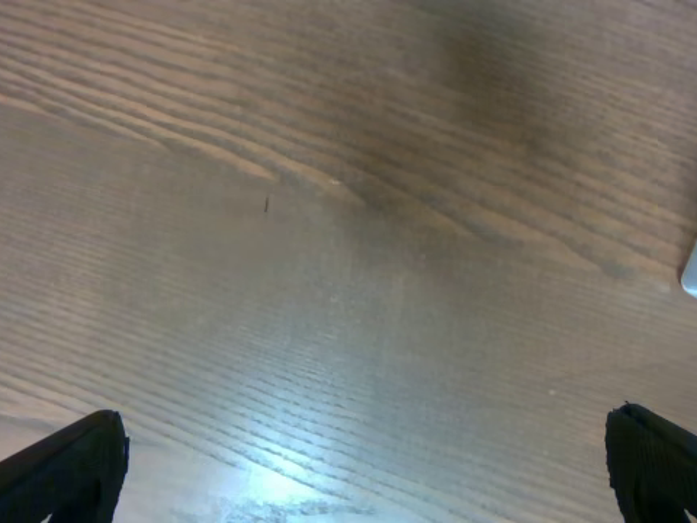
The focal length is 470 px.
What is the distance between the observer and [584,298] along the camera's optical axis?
0.973 ft

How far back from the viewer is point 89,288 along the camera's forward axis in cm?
31.2

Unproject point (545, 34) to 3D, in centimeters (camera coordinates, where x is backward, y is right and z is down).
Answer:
(-31.2, 13.5, -15.5)

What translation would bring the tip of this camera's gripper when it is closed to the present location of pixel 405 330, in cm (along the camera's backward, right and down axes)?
(-20.6, 3.1, 1.0)

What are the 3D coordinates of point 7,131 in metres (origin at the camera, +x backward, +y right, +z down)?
(-0.323, -0.222, -0.085)

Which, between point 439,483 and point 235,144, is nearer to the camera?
point 439,483

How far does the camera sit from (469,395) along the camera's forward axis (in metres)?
0.295

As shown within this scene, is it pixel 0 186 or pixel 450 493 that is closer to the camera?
pixel 450 493

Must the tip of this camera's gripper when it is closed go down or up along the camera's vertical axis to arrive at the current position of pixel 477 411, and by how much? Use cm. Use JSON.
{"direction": "down", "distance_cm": 6.2}

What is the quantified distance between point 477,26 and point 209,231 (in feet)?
0.740

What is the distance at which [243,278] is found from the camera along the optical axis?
308 mm

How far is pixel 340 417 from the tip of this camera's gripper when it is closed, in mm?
213

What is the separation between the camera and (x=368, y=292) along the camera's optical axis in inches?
11.95

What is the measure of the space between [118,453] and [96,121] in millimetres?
287

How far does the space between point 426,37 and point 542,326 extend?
8.18 inches

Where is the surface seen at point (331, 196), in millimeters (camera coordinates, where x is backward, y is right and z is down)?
(-310, -10, -42)

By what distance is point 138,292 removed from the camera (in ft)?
1.018

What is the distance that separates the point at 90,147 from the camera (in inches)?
12.58

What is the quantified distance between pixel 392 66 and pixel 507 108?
0.082 meters

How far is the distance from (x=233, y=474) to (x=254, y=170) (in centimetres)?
19.3

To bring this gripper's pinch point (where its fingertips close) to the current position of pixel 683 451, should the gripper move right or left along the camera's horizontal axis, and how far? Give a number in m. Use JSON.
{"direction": "right", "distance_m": 0.047}

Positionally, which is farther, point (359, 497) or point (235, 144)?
point (235, 144)

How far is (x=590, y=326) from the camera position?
29.5cm

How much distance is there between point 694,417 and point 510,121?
8.98 inches

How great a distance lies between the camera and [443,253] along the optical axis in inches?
11.94
